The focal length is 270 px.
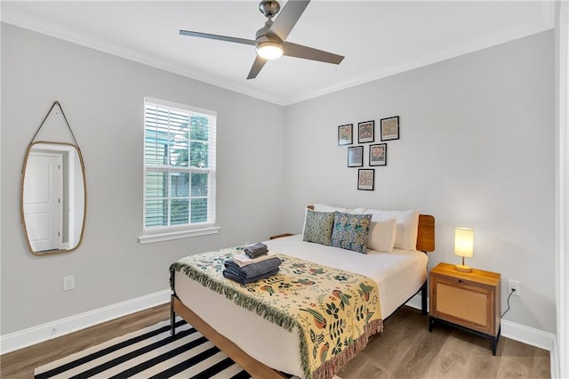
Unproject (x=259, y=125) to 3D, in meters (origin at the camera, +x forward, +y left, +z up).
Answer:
(4.13, 0.38, 0.96)

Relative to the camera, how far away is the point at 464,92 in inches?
106

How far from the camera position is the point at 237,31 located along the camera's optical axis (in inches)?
96.1

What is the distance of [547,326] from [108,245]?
13.2 feet

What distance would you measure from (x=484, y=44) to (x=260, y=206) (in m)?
3.21

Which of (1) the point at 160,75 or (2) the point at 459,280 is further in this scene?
(1) the point at 160,75

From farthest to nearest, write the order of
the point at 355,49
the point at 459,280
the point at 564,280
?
the point at 355,49
the point at 459,280
the point at 564,280

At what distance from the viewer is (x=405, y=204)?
3129 millimetres

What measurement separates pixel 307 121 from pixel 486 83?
7.33 feet

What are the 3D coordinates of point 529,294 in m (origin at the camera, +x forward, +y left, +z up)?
(2.37, -2.12, -0.91)

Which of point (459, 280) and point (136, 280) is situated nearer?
point (459, 280)

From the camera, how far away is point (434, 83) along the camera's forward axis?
2.89 meters

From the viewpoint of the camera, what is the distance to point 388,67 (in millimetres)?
3162

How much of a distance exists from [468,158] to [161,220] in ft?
10.9

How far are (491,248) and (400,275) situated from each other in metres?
0.99

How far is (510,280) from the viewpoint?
245cm

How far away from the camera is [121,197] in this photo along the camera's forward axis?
9.26 feet

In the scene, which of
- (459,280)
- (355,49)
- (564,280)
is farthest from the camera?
(355,49)

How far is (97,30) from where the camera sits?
247cm

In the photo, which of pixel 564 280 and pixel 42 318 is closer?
pixel 564 280

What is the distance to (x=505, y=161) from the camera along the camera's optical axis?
2477 millimetres

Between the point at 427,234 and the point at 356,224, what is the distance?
766 mm

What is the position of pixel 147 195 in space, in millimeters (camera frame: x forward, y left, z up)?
(3027, 1521, -64)
